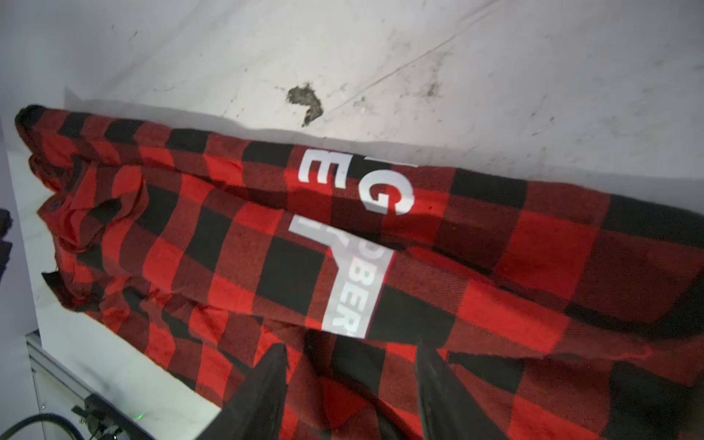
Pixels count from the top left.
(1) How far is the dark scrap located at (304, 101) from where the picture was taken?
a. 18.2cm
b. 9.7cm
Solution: a. 18.2cm
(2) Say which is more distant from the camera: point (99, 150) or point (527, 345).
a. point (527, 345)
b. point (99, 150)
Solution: b. point (99, 150)
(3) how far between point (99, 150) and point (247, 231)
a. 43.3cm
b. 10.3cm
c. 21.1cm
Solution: c. 21.1cm
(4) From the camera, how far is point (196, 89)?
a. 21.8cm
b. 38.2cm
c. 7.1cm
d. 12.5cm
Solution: a. 21.8cm
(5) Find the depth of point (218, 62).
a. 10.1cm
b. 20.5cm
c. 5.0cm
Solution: b. 20.5cm
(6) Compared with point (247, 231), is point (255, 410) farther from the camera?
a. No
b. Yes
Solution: a. No
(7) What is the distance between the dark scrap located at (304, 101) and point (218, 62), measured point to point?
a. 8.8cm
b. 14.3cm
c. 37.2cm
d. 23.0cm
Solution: a. 8.8cm
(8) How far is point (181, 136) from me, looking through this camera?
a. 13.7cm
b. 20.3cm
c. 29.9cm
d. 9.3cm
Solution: b. 20.3cm
